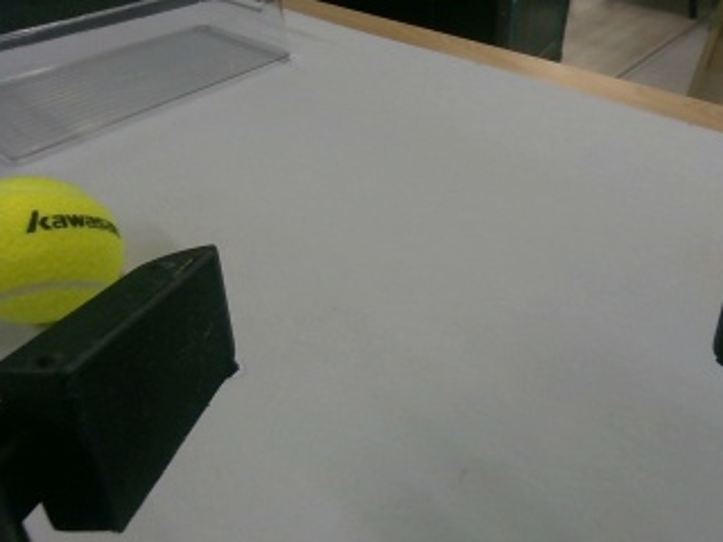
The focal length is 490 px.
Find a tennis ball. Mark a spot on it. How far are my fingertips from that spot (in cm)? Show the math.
Where the fingertips would meet: pixel (476, 308), depth ≈ 11.2 cm
Tennis ball: pixel (41, 242), depth ≈ 20.1 cm
Forward = object depth - fingertip depth = 20.1 - 11.2 = 8.9 cm
Right of the fingertips ≈ -17.2 cm
Down from the fingertips ≈ -2.0 cm
Distance = √(forward² + right² + down²) = √(8.9² + (-17.2)² + (-2.0)²) = 19.5 cm
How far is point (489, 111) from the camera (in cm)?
39.1
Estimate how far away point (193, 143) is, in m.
0.360
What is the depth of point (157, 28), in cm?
51.8
